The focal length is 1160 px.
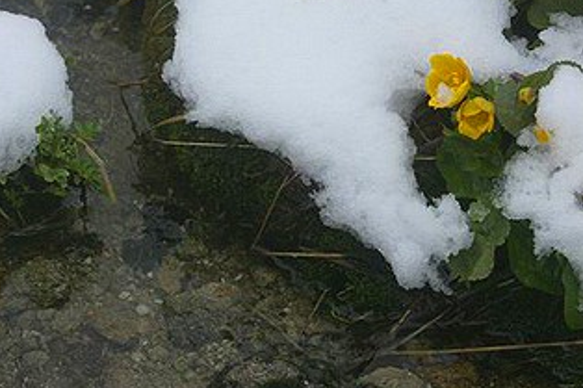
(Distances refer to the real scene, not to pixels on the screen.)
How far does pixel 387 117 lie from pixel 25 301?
100 cm

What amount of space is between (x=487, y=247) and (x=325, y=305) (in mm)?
495

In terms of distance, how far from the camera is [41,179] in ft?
9.73

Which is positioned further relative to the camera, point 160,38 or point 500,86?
point 160,38

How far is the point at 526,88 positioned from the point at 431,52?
299 mm

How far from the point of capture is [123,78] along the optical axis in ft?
10.7

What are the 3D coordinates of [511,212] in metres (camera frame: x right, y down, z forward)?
(0.49, 0.04, 2.62)

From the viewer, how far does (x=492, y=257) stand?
2.61m

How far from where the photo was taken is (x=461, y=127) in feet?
8.47

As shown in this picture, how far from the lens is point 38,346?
2.83 meters

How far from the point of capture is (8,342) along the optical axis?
9.27ft

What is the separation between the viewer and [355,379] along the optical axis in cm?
284

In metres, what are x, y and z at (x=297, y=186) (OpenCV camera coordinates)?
(0.02, -0.02, 2.84)

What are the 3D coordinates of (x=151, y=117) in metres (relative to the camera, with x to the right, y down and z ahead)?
(-0.37, -0.20, 3.10)

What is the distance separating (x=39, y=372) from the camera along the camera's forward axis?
2791mm

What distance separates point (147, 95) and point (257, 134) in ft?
1.54

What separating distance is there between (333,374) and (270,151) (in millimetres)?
559

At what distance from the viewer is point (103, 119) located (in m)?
3.18

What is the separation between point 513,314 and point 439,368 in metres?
0.22
